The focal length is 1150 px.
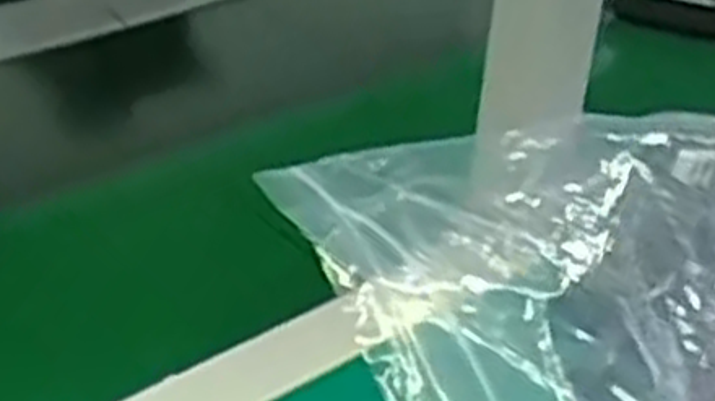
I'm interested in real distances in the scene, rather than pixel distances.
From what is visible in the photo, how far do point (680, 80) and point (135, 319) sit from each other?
0.498 m

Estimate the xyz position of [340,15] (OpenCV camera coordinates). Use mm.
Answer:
(-18, -197, 1228)

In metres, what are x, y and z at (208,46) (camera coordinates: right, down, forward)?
(-0.170, -0.177, 1.314)

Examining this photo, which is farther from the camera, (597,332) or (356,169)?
(356,169)

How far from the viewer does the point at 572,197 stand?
20.43 inches

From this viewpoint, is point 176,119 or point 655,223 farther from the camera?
point 176,119

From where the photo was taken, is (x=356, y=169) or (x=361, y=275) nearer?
(x=361, y=275)

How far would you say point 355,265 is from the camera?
1.660 ft

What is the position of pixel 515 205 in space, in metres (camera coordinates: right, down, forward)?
(0.069, 0.002, 0.507)

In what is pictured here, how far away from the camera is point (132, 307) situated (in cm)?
78.8

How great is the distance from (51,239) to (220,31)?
23.19 inches

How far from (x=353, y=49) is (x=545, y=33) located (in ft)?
2.275

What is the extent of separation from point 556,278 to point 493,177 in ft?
0.238

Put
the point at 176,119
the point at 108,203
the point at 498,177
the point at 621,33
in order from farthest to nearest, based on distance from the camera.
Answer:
the point at 176,119 > the point at 621,33 > the point at 108,203 > the point at 498,177

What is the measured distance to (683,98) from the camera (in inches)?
39.21

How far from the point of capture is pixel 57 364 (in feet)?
2.434

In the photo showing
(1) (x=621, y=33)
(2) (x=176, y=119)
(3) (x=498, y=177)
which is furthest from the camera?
(2) (x=176, y=119)

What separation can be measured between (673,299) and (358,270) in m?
0.144

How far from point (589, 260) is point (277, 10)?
81.2 cm

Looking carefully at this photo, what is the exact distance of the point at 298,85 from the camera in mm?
1315

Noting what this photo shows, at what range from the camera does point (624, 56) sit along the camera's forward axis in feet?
3.198

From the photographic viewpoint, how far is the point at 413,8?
46.09 inches

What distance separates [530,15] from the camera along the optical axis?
1.844 ft
